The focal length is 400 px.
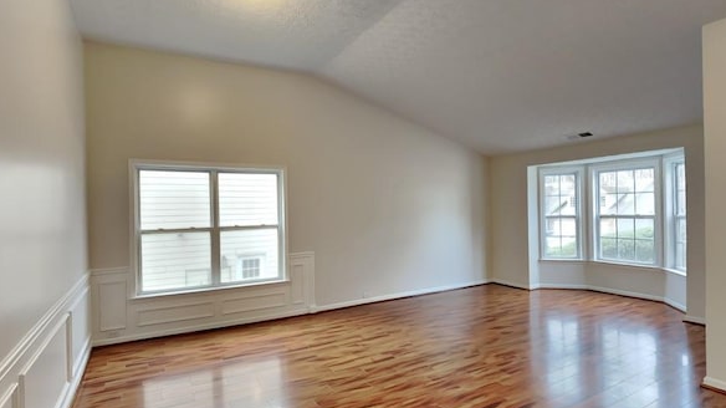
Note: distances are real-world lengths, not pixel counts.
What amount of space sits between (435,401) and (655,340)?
8.84ft

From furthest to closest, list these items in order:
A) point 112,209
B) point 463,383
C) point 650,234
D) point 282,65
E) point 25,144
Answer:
point 650,234 → point 282,65 → point 112,209 → point 463,383 → point 25,144

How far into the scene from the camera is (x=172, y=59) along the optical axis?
438 cm

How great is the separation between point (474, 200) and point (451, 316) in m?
2.54

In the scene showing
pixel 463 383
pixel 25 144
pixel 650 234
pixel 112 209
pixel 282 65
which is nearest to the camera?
pixel 25 144

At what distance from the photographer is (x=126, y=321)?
4124 millimetres

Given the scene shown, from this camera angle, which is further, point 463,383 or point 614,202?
point 614,202

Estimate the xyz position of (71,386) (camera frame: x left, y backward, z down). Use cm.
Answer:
(214, -287, 134)

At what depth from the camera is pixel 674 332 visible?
4228mm

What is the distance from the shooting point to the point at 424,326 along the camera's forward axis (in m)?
4.59

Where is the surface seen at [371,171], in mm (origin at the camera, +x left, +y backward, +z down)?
(-113, -5747, -478)

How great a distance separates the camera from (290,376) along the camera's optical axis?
3244 millimetres

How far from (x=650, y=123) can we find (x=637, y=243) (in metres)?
2.00

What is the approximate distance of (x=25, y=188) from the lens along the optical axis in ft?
6.42

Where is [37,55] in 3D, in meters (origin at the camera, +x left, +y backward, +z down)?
(1.87, -2.23, -0.85)

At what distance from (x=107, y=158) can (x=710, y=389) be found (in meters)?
5.60

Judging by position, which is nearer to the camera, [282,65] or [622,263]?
[282,65]

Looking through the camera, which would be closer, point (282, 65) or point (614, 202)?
point (282, 65)

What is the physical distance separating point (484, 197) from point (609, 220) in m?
1.91

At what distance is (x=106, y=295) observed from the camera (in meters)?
4.03

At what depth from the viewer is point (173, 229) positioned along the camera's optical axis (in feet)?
14.4

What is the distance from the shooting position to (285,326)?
15.2 ft

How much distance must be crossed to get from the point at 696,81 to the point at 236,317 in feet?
17.5
